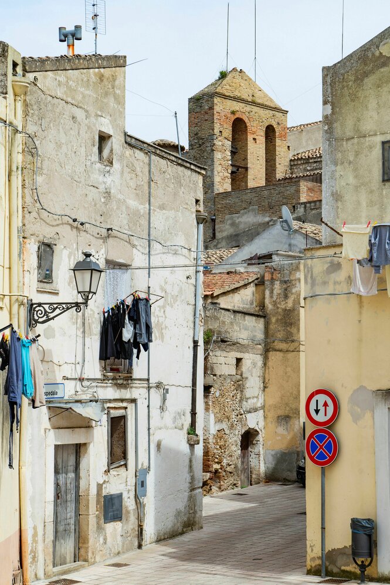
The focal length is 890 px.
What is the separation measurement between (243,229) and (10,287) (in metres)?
24.3

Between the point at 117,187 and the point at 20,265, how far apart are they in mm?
3501

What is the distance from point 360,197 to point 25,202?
16.8 ft

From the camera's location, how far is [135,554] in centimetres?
1566

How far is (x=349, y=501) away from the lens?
12914 mm

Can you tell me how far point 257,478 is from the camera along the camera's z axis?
84.3 ft

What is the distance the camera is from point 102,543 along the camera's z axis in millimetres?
15016

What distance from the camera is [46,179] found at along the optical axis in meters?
14.2

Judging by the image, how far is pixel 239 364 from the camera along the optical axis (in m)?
25.2

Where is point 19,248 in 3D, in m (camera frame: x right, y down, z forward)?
(-2.61, -0.65, 13.27)

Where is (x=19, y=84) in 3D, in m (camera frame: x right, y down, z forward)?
(-2.63, -3.11, 13.37)

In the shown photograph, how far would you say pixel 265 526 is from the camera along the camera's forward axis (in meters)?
18.5

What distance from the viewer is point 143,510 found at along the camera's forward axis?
53.7ft

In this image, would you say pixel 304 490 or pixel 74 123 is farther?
pixel 304 490

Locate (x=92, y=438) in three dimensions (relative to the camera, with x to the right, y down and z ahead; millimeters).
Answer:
(-1705, 2434, 14938)

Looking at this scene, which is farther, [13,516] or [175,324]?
[175,324]

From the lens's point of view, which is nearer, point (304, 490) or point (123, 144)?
point (123, 144)

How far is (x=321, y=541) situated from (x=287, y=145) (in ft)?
101

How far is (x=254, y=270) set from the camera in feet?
91.7

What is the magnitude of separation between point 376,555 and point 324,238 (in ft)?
15.6

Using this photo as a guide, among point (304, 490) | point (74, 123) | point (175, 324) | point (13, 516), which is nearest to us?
point (13, 516)

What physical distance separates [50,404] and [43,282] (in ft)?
6.20

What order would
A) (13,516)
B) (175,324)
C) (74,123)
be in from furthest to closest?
(175,324)
(74,123)
(13,516)
